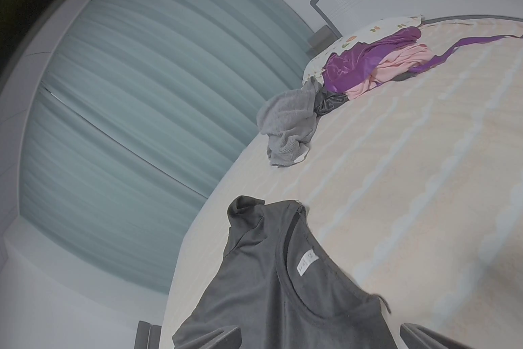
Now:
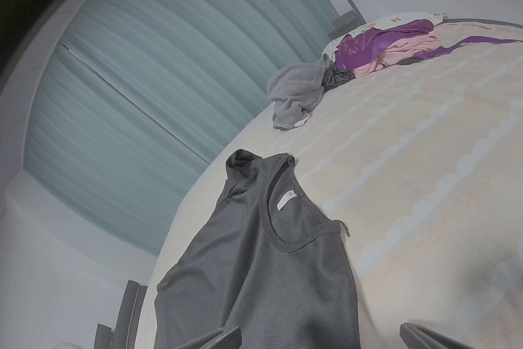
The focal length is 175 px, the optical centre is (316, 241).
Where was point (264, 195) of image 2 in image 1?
[280, 255]
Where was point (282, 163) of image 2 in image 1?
[292, 214]
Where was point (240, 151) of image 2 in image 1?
[241, 198]
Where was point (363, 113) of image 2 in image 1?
[371, 147]
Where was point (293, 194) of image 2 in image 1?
[314, 255]
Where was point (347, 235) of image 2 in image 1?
[388, 312]
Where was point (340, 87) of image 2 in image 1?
[333, 111]
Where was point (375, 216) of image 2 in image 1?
[417, 290]
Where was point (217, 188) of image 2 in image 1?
[220, 231]
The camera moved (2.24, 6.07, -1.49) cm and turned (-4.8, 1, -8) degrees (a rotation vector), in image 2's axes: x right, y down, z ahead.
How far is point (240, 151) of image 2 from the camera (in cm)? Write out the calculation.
In image 1: (241, 198)
Lens distortion: too large to triangulate
Depth by eye ≈ 33.8 cm
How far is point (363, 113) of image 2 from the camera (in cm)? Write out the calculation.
In image 1: (371, 147)
Lens distortion: too large to triangulate
Depth by eye ≈ 23.7 cm
